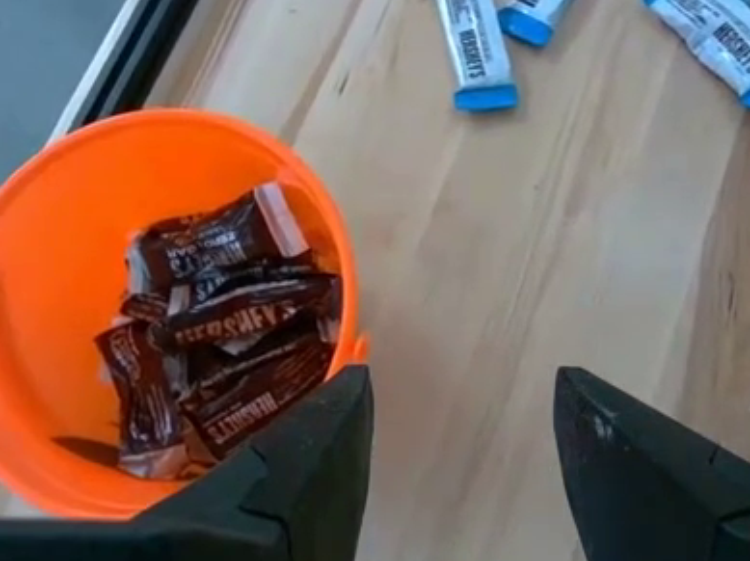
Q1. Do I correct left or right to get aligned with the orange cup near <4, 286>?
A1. left

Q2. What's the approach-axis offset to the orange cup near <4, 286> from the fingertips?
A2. approximately 5.1 inches

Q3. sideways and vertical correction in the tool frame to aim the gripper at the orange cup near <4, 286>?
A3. 6.7 inches left; 1.0 inches down

